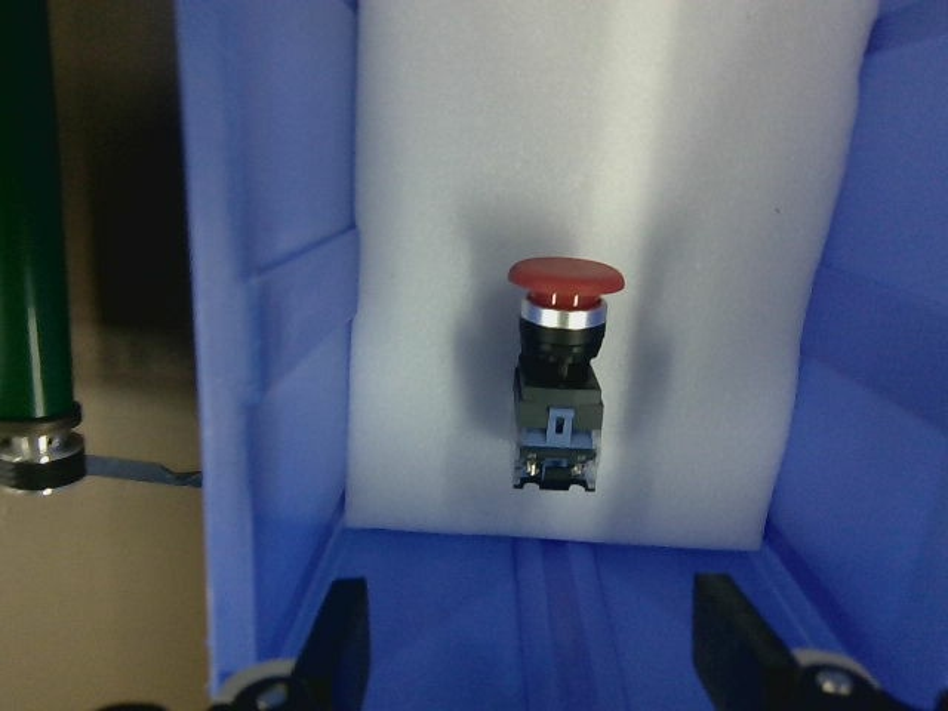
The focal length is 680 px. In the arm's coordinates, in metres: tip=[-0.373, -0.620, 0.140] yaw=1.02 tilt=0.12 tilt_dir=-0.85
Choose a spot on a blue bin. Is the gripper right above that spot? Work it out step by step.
Blue bin: pixel (485, 622)
Going straight down, the gripper lands at: (519, 471)
Offset right in the picture ≈ -0.013 m
Offset up in the picture ≈ -0.054 m
Picture right, in the arm's axes = (cos(yaw), sin(yaw)) = (cos(1.02), sin(1.02)) = (0.523, 0.852)
Picture up, in the arm's axes = (-sin(yaw), cos(yaw)) = (-0.852, 0.523)
Move = offset right × picture right + offset up × picture up = -0.013 × (0.523, 0.852) + (-0.054) × (-0.852, 0.523) = (0.039, -0.039) m
Goal = tip + move = (-0.373, -0.620) + (0.039, -0.039) = (-0.334, -0.659) m
Length of the move = √(0.039² + (-0.039)²) = 0.055 m
Lined up (within 0.02 m)? 0.055 ≥ 0.02, so no
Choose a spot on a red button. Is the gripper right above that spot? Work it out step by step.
Red button: pixel (560, 282)
Going straight down, the gripper lands at: (519, 471)
Offset right in the picture ≈ 0.013 m
Offset up in the picture ≈ 0.068 m
Picture right, in the arm's axes = (cos(yaw), sin(yaw)) = (cos(1.02), sin(1.02)) = (0.523, 0.852)
Picture up, in the arm's axes = (-sin(yaw), cos(yaw)) = (-0.852, 0.523)
Move = offset right × picture right + offset up × picture up = 0.013 × (0.523, 0.852) + 0.068 × (-0.852, 0.523) = (-0.051, 0.047) m
Goal = tip + move = (-0.373, -0.620) + (-0.051, 0.047) = (-0.424, -0.573) m
Length of the move = √((-0.051)² + 0.047²) = 0.069 m
Lined up (within 0.02 m)? 0.069 ≥ 0.02, so no
